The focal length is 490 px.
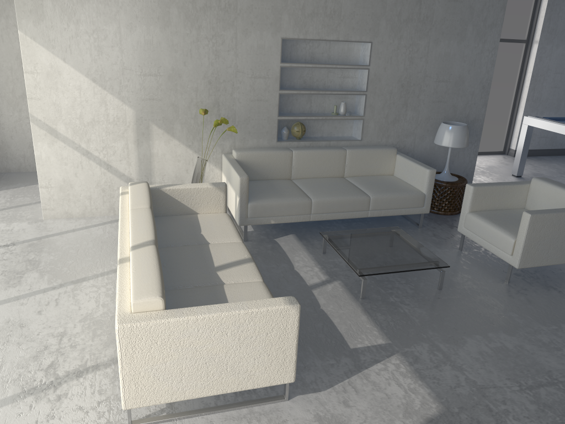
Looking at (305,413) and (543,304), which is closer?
(305,413)

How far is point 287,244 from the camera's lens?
167 inches

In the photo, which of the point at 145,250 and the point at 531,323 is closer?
the point at 145,250

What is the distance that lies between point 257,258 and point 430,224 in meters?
1.90

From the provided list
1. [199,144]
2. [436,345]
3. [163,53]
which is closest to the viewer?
[436,345]

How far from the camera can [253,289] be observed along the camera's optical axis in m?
2.75

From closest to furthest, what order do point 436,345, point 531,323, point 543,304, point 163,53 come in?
point 436,345 → point 531,323 → point 543,304 → point 163,53

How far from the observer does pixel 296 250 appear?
414 centimetres

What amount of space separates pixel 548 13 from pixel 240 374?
7.31 m

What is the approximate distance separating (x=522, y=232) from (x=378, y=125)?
2042mm

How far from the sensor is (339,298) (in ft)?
11.3

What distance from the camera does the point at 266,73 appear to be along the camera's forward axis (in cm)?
463

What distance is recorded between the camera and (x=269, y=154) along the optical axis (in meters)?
4.67

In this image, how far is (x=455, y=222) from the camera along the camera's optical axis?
4.95 metres

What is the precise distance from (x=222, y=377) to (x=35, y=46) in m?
3.26

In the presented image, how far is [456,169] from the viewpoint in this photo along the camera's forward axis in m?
5.64

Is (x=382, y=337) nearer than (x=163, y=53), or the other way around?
(x=382, y=337)

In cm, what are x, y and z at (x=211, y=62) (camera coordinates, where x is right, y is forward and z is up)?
(-65, 445, 136)

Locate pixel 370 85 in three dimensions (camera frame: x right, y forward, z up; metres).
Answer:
(0.89, 4.98, 1.28)

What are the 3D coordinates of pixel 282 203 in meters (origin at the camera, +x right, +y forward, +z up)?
(0.00, 4.21, 0.07)

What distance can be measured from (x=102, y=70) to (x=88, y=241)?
4.83ft

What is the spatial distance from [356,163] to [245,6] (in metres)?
1.82

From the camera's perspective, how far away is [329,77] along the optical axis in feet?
16.5
